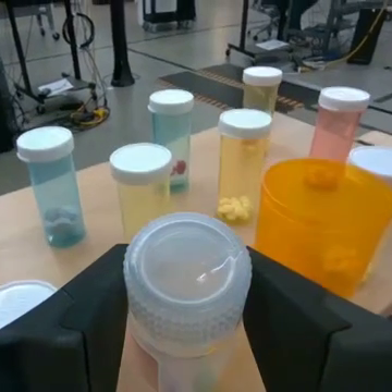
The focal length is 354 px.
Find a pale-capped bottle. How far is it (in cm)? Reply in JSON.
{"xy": [187, 285], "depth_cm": 8.5}
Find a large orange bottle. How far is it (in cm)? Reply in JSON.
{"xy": [325, 226], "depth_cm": 12.1}
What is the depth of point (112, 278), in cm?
8.2
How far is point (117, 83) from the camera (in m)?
3.464
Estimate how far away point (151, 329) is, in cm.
8.9
